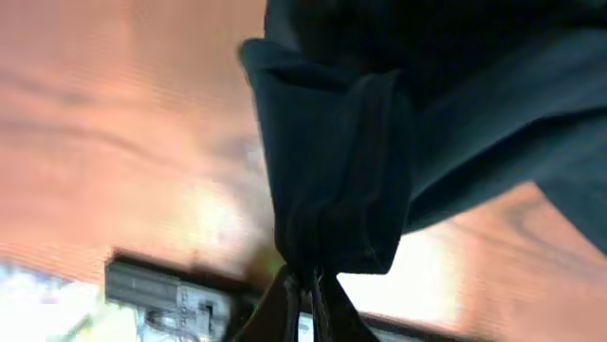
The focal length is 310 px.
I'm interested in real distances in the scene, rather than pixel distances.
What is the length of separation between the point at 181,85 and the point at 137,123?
0.236 ft

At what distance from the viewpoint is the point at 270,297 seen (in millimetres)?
71

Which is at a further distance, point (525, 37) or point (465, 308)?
point (465, 308)

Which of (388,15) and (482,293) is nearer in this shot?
(388,15)

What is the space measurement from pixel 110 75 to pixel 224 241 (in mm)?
226

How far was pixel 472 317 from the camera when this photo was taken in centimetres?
35.0

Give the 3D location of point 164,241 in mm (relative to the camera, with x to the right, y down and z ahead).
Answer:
(-177, 88, 384)

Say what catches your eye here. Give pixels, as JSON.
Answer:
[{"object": "clothes", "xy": [342, 162]}]

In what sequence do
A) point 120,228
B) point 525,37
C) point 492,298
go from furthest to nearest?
point 120,228 > point 492,298 > point 525,37

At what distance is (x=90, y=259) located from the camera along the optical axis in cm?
40.9

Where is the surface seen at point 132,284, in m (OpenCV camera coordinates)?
(-0.219, 0.142, 0.386)

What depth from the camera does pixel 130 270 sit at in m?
0.385

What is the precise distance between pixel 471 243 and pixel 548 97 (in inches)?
6.25

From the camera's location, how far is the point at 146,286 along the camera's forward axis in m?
0.383

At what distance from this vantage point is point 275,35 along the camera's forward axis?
0.968 feet

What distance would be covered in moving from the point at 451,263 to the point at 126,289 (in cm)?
39.6

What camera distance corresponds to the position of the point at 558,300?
0.330m

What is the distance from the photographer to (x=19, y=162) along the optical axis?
0.384 m
